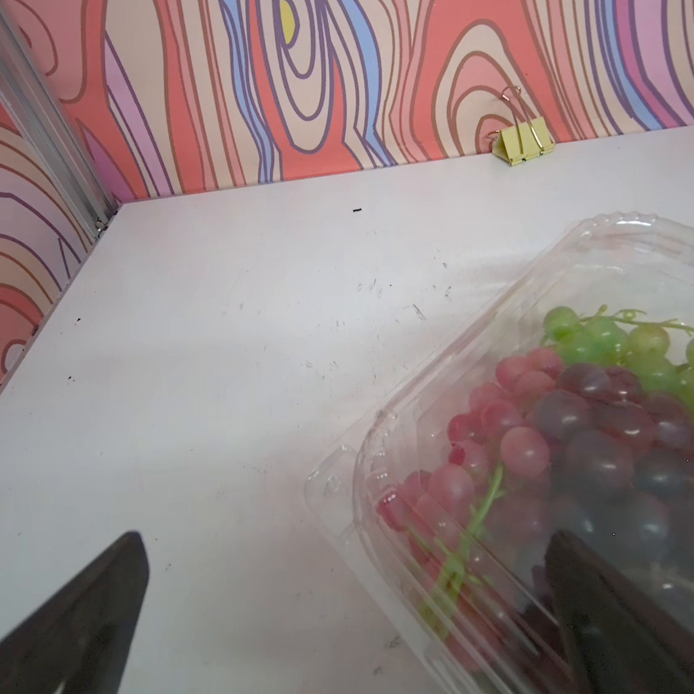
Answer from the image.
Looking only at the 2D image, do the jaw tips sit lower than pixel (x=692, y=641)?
No.
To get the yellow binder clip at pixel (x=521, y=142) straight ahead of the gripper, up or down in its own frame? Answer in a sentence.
Go up.
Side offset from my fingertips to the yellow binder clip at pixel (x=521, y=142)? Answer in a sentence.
My estimate is 17.4 centimeters right.
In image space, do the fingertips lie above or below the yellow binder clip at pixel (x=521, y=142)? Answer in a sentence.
The fingertips appear below the yellow binder clip at pixel (x=521, y=142) in the picture.
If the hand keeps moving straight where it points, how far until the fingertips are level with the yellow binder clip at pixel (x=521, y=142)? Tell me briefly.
Roughly 37.6 centimeters ahead of the tips.
